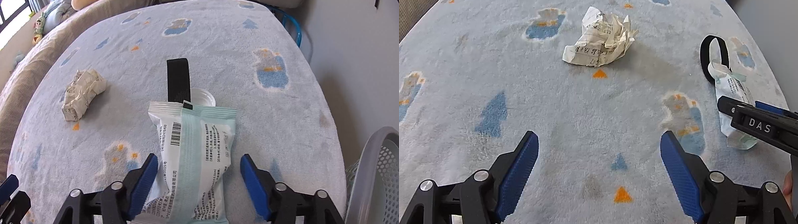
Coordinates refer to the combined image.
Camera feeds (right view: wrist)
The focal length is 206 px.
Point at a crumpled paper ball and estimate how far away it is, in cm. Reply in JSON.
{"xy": [602, 38], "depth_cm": 22.6}
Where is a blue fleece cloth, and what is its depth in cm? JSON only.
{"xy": [498, 67], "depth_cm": 21.9}
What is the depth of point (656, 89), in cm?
22.9
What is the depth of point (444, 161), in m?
0.142
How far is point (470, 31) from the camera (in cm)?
25.1
